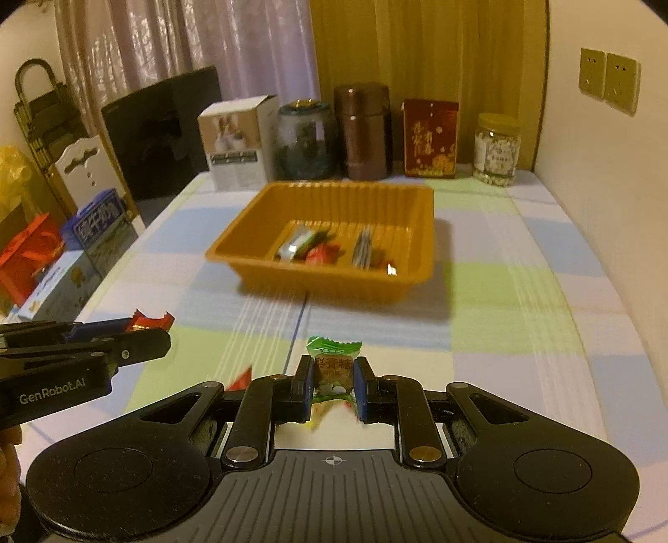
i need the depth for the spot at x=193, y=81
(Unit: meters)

0.720m

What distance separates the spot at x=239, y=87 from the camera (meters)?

1.290m

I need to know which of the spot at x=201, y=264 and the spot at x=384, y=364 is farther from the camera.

the spot at x=201, y=264

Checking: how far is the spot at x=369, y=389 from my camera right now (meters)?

0.097m

